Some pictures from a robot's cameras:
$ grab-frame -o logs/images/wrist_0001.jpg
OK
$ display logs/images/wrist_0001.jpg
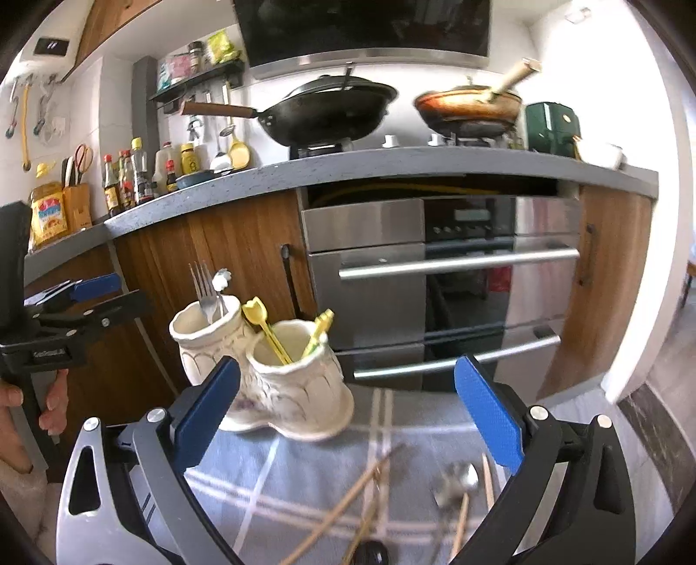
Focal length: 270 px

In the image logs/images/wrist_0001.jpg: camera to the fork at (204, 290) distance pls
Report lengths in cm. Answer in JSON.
{"estimate_cm": 28.0}

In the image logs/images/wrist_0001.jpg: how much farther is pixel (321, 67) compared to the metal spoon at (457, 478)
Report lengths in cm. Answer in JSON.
{"estimate_cm": 56.3}

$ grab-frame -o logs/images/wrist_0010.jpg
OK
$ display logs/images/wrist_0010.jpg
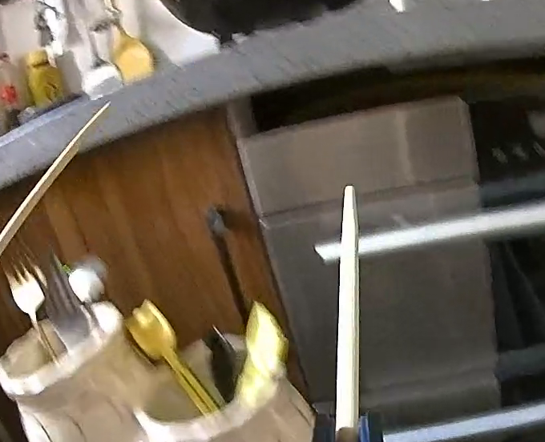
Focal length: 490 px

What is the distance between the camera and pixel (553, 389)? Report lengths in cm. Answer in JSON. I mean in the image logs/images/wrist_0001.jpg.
{"estimate_cm": 61.1}

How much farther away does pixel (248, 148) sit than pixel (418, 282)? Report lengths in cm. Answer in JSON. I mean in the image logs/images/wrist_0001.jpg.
{"estimate_cm": 39.6}

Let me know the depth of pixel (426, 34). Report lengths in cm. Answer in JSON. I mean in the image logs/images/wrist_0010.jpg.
{"estimate_cm": 36.2}

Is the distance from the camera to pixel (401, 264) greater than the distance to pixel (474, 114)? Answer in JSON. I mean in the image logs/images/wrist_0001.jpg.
{"estimate": false}

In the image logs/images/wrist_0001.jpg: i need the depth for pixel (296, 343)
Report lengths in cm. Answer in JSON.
{"estimate_cm": 27.9}

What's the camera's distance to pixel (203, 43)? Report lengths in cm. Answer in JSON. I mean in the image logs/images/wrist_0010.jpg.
{"estimate_cm": 96.9}

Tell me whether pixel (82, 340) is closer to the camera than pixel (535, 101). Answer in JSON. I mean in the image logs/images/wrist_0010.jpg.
{"estimate": true}

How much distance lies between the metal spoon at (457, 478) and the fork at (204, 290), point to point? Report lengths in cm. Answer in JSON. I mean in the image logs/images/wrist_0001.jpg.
{"estimate_cm": 33.1}

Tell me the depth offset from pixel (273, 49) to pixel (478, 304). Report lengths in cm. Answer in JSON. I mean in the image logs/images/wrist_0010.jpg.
{"estimate_cm": 6.4}

